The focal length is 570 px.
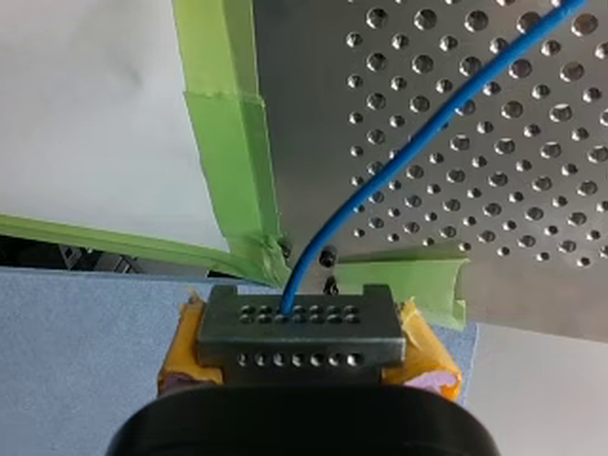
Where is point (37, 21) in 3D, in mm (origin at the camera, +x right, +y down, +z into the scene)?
(-142, -110, 306)

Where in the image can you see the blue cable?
[415,143]

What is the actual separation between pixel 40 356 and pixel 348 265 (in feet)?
0.95

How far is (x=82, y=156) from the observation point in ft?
1.22

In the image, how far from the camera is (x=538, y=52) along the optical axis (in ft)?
0.80

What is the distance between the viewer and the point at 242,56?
11.09 inches

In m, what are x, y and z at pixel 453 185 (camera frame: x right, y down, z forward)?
(0.078, -0.022, 0.303)

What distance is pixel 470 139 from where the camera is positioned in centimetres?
28.0

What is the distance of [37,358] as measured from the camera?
48.3cm

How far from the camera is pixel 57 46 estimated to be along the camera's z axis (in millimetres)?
313

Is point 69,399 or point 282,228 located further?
point 69,399

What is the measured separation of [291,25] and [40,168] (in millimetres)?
224

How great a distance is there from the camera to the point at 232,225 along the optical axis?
375 mm

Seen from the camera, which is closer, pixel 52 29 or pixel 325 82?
pixel 325 82

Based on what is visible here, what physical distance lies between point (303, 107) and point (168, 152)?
9.7 cm

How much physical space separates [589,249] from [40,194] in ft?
1.18

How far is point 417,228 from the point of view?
33.4 centimetres

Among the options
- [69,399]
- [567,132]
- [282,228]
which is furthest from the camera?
[69,399]
